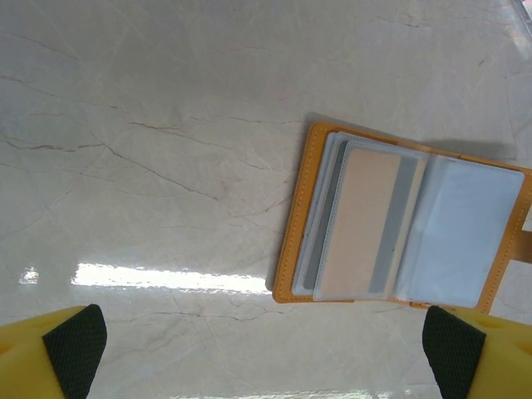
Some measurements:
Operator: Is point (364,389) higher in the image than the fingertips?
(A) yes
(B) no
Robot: B
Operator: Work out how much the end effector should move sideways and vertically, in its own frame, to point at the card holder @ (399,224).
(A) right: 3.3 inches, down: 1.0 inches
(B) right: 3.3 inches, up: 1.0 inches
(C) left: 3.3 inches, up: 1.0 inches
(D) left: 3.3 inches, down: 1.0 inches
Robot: A
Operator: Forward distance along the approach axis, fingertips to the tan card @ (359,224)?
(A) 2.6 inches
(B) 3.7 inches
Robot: B
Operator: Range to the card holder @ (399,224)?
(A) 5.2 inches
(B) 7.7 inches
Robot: B
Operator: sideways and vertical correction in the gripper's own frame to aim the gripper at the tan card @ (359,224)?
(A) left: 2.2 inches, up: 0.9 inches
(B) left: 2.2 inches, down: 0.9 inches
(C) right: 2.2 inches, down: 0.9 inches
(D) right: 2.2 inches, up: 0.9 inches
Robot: C
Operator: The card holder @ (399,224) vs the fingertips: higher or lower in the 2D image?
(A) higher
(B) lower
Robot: A
